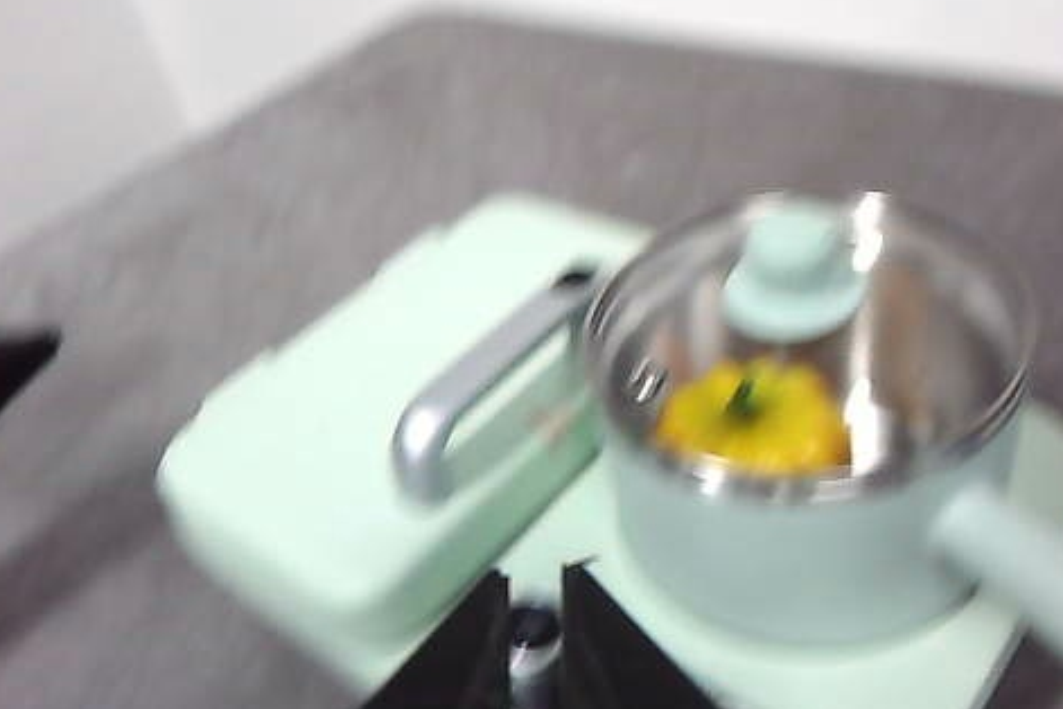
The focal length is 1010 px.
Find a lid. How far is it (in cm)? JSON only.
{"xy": [861, 287], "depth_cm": 35.2}
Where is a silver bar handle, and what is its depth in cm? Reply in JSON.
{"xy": [429, 418], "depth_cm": 40.6}
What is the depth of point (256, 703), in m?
0.468
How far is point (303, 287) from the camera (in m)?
0.732
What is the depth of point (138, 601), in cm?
52.9
